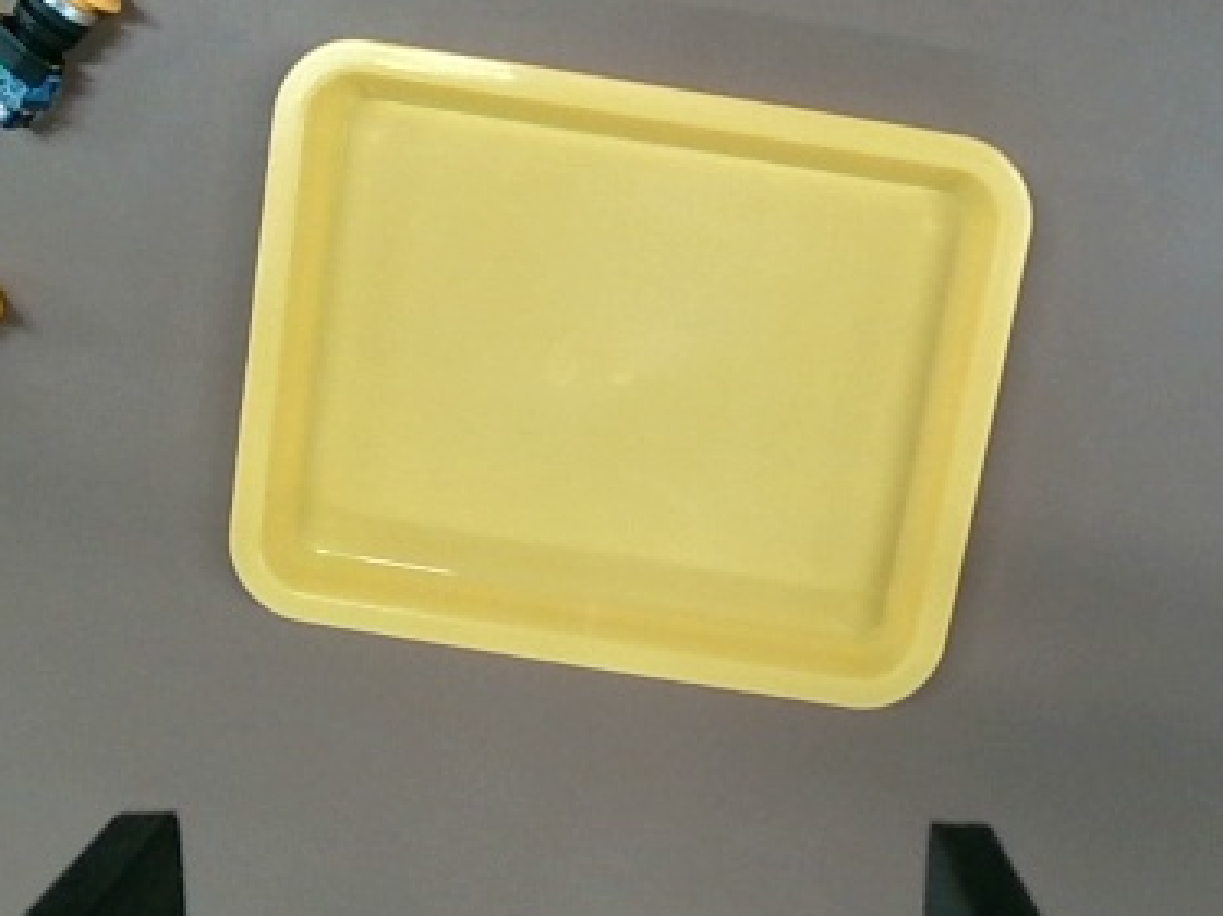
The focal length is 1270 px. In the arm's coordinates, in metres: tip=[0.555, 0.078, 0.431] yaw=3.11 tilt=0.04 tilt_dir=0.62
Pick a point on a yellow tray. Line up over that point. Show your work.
Yellow tray: pixel (629, 371)
Spot straight below the gripper: (648, 386)
Error right in the image ≈ -0.009 m
Error up in the image ≈ 0.007 m
Image right, in the arm's axes = (cos(yaw), sin(yaw)) = (cos(3.11), sin(3.11)) = (-1.000, 0.032)
Image up, in the arm's axes = (-sin(yaw), cos(yaw)) = (-0.032, -1.000)
Move = error right * image right + error up * image up = -0.009 * (-1.000, 0.032) + 0.007 * (-0.032, -1.000) = (0.009, -0.007) m
Goal = tip + move = (0.555, 0.078) + (0.009, -0.007) = (0.564, 0.071) m
Length of the move = sqrt(0.009^2 + (-0.007)^2) = 0.011 m
Lined up already (within 0.02 m)? 0.011 < 0.02, so yes
